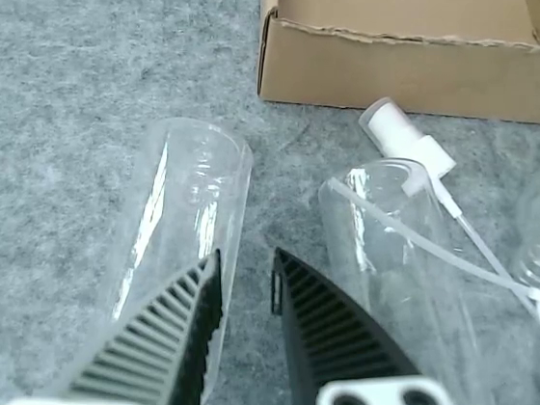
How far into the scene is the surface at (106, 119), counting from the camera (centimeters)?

About 21.0cm.

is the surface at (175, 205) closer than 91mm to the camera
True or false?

false

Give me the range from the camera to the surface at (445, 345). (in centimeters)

It's about 16.8cm away.

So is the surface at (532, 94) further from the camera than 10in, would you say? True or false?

false

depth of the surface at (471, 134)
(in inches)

Roughly 8.7in.

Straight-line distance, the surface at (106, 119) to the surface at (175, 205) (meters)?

About 0.063m.

